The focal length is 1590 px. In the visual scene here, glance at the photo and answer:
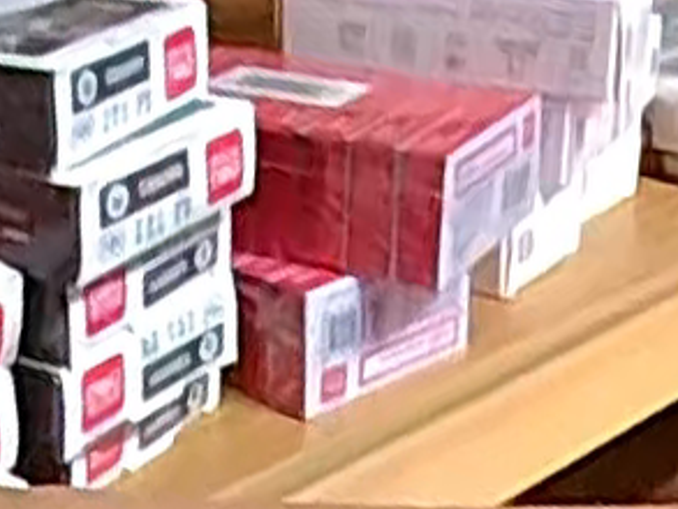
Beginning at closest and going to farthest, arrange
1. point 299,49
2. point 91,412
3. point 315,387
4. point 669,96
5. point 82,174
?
point 82,174 < point 91,412 < point 315,387 < point 299,49 < point 669,96

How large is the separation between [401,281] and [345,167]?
0.034 metres

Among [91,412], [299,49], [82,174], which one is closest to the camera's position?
[82,174]

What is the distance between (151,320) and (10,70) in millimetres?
79

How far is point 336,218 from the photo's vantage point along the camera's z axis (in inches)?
16.57

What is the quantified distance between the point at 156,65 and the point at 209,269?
0.196 feet

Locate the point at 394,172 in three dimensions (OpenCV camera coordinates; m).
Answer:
(0.014, -0.021, 0.408)

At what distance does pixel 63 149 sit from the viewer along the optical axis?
328mm

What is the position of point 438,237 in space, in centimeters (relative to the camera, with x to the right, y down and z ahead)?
(2.5, -0.5, 40.8)

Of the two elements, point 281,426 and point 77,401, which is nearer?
point 77,401

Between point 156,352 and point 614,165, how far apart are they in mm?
259

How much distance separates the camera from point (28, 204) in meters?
0.332

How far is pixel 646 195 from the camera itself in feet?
1.938

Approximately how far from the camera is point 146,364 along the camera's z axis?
377mm

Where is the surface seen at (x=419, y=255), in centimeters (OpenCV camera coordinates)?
(2.1, 0.0, 41.4)

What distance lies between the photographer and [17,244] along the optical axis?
33.9cm

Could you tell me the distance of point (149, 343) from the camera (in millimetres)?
376

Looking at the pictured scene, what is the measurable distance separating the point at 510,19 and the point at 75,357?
0.633ft

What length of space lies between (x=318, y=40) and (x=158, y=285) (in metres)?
0.141

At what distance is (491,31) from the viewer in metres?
0.483

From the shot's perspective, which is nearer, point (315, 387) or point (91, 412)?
point (91, 412)

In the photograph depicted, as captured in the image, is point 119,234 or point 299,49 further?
point 299,49

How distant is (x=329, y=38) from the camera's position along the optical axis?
0.492 meters
